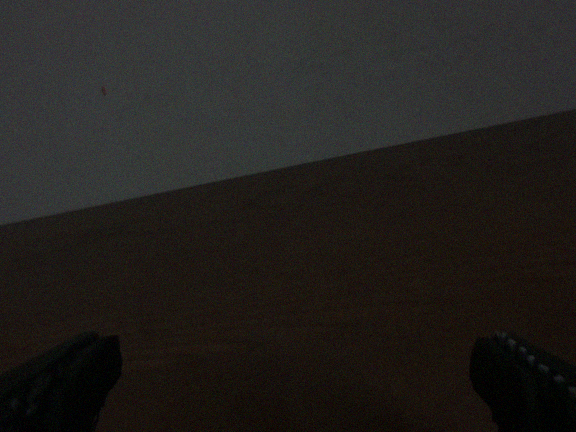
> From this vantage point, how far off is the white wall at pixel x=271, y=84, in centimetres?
Approximately 56.6cm.
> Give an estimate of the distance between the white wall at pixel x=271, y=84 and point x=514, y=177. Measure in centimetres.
Approximately 34.9cm.
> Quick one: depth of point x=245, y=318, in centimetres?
Approximately 35.2cm.
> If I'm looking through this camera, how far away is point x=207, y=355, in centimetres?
Approximately 32.3cm.
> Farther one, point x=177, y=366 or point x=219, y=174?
Point x=219, y=174.
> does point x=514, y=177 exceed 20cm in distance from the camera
Yep.
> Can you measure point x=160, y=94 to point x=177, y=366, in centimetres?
Approximately 39.4cm.
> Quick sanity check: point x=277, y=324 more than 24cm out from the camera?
Yep.
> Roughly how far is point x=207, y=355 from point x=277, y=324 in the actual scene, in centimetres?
Approximately 6.4cm.
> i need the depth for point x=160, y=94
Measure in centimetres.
Approximately 56.1cm.
